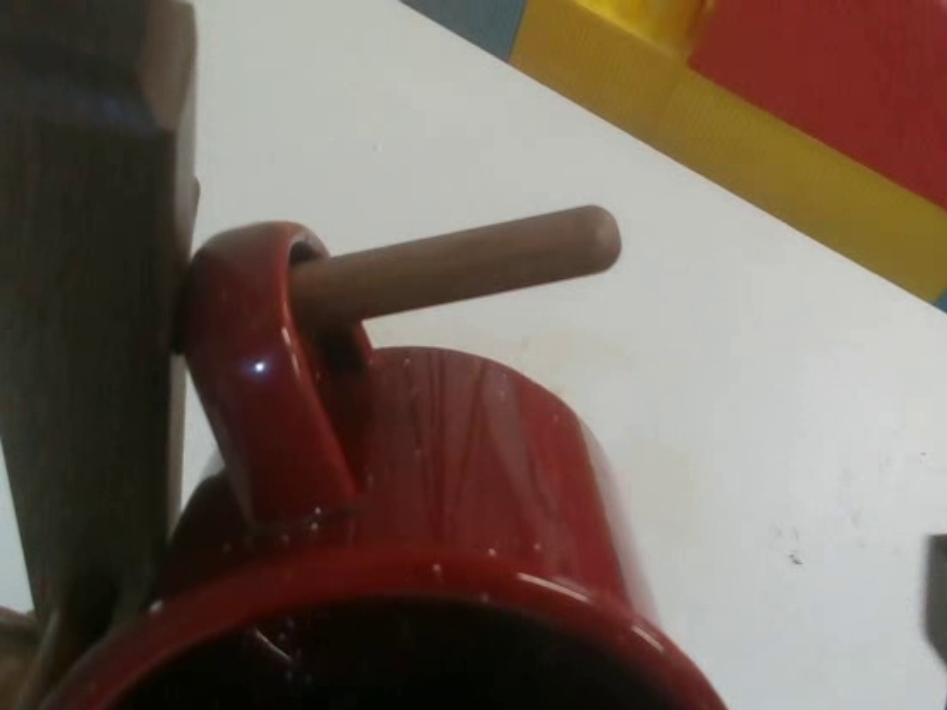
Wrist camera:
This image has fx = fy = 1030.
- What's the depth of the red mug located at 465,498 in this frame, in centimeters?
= 13.9
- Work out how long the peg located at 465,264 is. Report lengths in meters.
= 0.044
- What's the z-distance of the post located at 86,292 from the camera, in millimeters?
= 123
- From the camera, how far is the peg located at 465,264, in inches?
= 5.3
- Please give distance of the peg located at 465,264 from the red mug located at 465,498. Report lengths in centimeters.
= 3.1
